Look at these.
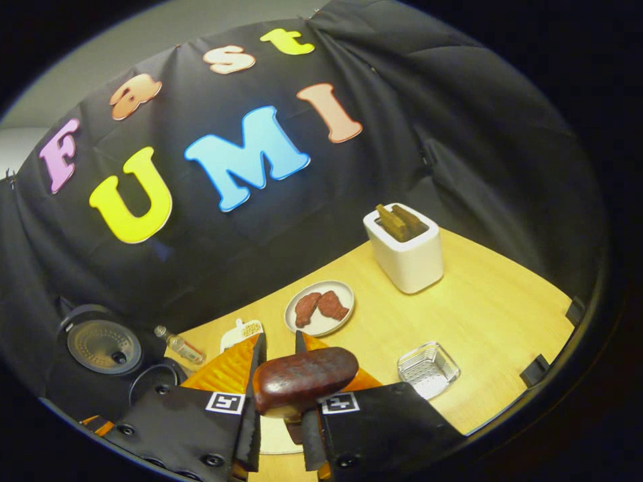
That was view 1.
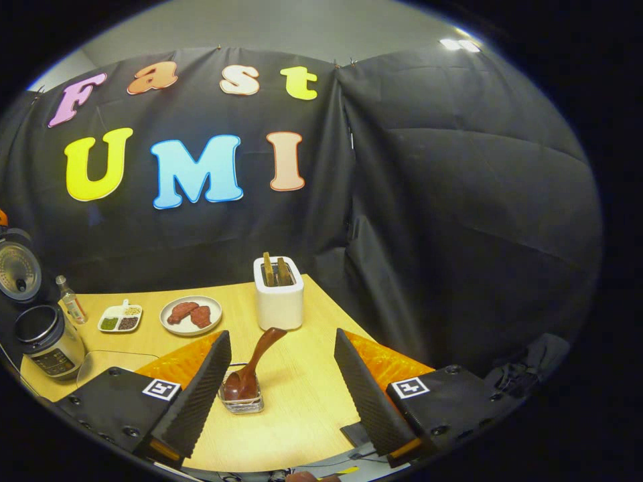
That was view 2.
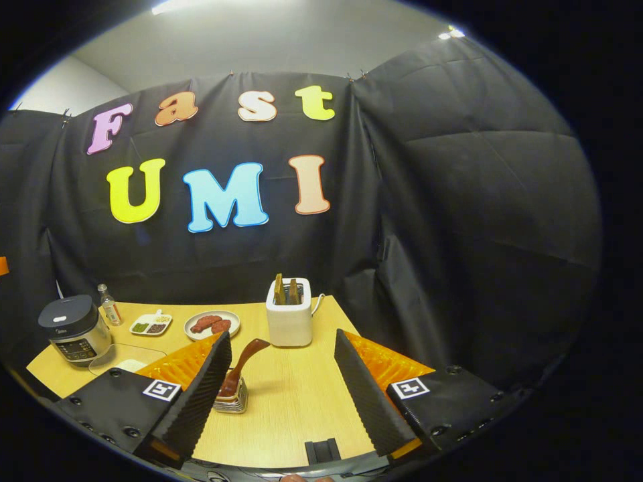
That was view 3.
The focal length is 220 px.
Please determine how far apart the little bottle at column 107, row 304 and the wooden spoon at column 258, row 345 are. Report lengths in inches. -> 27.0in.
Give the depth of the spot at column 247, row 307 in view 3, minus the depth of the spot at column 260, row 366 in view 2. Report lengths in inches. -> 14.7in.
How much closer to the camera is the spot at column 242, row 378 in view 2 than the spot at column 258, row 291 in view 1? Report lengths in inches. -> 19.2in.
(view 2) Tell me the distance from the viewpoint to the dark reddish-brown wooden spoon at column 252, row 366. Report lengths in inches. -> 11.3in.
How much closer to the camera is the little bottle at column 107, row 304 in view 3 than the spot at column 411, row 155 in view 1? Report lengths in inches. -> 14.4in.
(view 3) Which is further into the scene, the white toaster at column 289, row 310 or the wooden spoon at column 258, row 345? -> The white toaster.
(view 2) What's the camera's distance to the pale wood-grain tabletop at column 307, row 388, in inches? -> 13.3in.
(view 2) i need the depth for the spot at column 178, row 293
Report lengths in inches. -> 24.9in.
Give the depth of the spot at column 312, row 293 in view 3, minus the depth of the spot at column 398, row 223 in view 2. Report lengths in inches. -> 5.3in.
